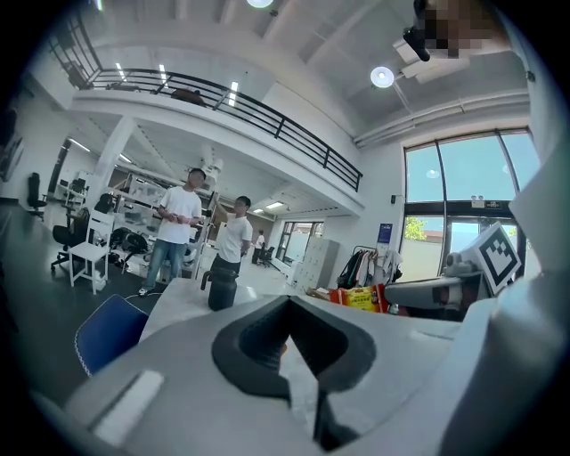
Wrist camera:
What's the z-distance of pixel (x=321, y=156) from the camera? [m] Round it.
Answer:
Around 2.80 m.
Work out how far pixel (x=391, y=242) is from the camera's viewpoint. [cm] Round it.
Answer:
Around 244 cm.
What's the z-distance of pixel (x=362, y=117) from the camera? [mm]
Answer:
Around 3250 mm.
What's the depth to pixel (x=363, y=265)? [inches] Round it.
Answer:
Around 97 in.
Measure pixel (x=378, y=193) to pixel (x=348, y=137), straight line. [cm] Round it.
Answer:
Around 197 cm.
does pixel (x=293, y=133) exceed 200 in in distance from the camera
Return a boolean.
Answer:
False
